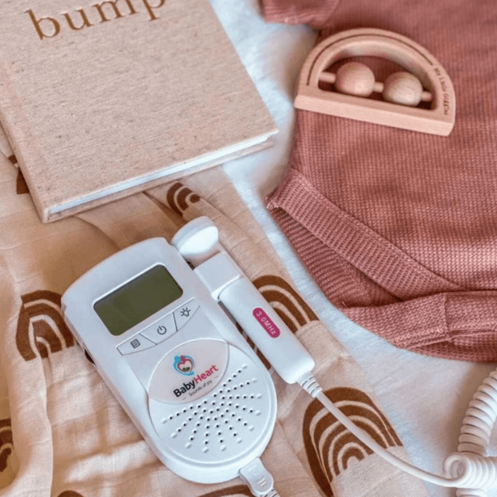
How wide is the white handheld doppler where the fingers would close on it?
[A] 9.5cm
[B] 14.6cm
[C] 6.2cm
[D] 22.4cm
A
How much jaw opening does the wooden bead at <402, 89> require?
2.5cm
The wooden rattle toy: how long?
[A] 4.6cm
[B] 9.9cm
B
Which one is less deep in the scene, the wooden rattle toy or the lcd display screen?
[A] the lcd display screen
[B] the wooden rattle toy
A
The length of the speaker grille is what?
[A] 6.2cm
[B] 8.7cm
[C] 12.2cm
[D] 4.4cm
A
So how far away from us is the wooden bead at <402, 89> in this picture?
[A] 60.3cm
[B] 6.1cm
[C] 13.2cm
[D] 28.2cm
A
